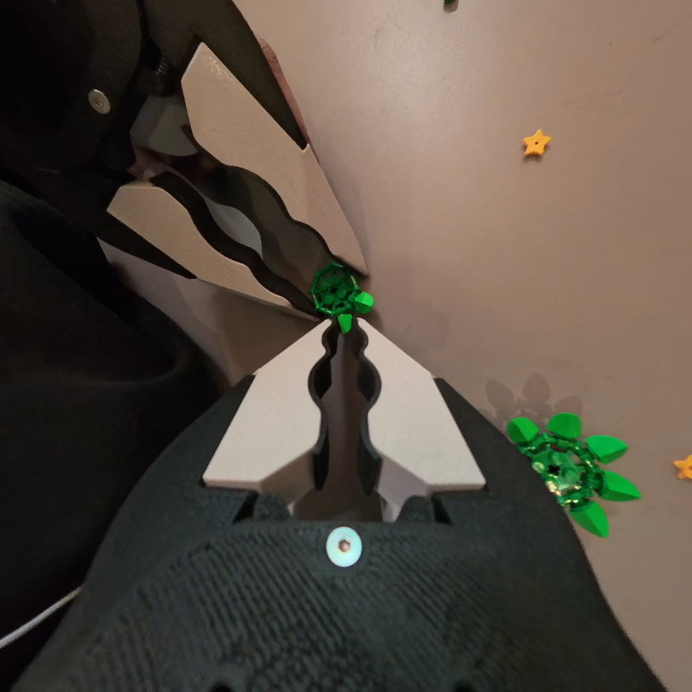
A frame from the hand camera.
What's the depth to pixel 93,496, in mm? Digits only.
124
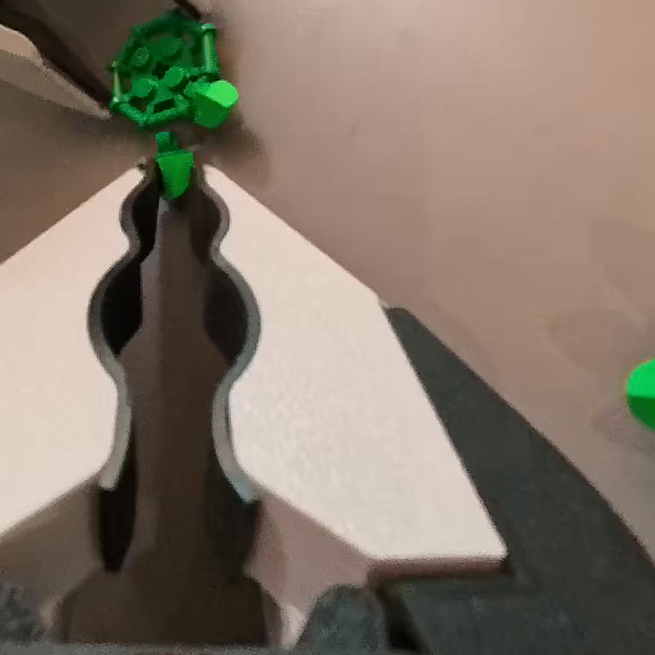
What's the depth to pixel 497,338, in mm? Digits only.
131
